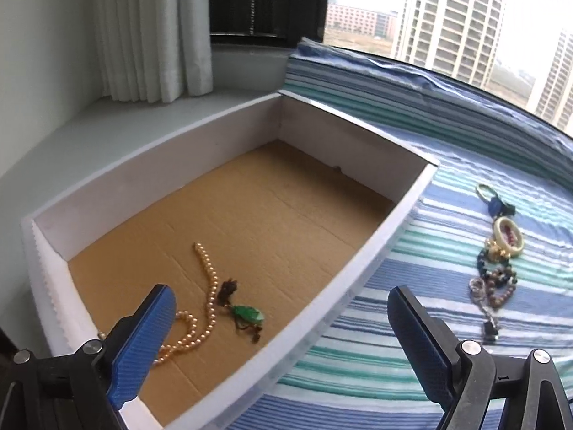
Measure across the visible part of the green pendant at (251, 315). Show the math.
Real size: about 3.8 cm
Edge pixels: (230, 307), (263, 320)
Apparent size = sqrt((263 - 230)^2 + (320 - 307)^2) = 35 px
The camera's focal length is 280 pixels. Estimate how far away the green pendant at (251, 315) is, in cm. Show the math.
Depth = focal length * real size / apparent size = 280 * 3.8 / 35 = 30.4 cm
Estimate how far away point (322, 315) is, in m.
0.198
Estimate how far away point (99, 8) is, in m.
0.497
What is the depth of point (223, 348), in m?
0.265
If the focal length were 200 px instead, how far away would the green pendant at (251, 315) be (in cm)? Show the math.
Depth = focal length * real size / apparent size = 200 * 3.8 / 35 = 21.7 cm
